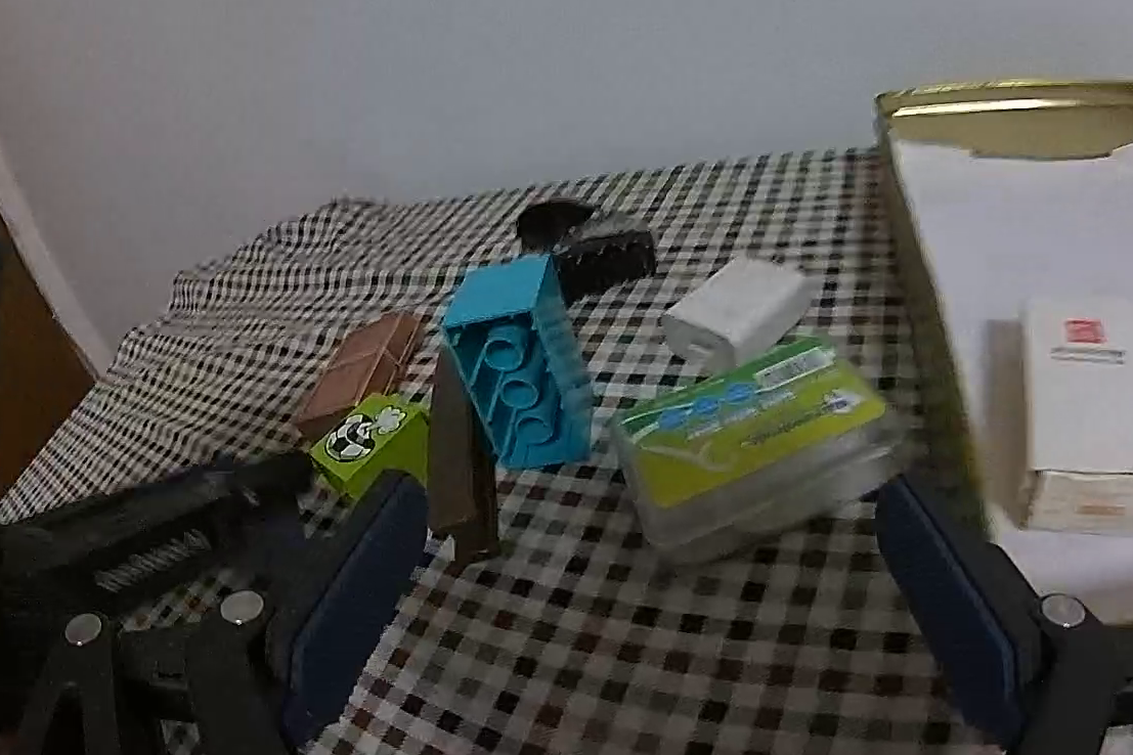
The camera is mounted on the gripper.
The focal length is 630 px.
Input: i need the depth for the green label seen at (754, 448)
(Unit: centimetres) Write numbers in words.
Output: sixteen centimetres
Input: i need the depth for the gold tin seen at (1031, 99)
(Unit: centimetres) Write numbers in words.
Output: twenty-nine centimetres
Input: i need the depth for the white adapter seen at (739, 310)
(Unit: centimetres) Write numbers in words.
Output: twenty-three centimetres
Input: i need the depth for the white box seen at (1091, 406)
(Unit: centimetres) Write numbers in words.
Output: thirteen centimetres
